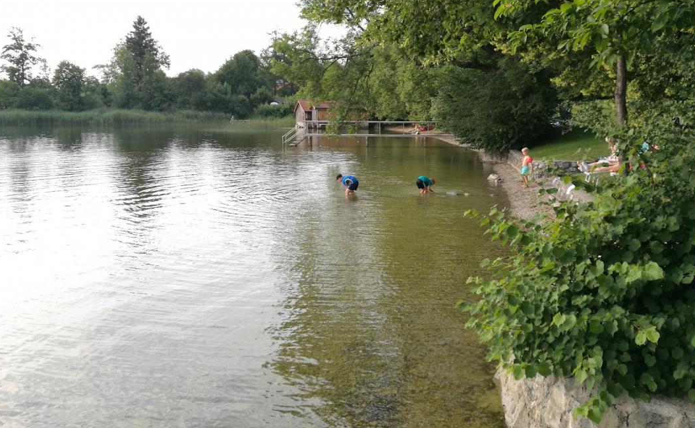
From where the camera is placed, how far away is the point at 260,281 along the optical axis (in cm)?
1065

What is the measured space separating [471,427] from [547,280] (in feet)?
6.40

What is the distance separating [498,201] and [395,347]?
12121mm

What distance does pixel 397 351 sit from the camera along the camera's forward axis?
7.45 metres

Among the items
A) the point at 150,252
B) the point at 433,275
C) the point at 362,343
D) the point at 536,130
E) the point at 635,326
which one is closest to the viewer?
the point at 635,326

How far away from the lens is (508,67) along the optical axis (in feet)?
93.4

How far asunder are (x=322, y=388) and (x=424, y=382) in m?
1.13

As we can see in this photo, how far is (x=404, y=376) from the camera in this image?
683 centimetres

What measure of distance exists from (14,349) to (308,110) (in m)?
65.3

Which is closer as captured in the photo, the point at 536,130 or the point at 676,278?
the point at 676,278

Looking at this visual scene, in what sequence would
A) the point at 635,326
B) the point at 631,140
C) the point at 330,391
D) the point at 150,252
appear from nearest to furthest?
the point at 635,326 < the point at 631,140 < the point at 330,391 < the point at 150,252

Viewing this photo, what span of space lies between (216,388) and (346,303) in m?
2.95

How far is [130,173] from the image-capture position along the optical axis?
2713 cm

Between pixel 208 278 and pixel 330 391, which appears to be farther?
pixel 208 278

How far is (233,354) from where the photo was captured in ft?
25.1

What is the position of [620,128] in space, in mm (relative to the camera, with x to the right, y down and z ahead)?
(2383, -747, 5151)

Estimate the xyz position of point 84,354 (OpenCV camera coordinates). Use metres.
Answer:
(-3.30, 1.77, 7.75)

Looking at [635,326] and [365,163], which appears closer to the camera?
[635,326]

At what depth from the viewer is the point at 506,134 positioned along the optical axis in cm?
3080

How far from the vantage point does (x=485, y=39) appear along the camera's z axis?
1194cm

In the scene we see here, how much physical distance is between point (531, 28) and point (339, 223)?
31.5 ft

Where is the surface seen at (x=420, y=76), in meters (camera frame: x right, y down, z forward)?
(4.55, -8.59, 37.32)

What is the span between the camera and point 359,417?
237 inches
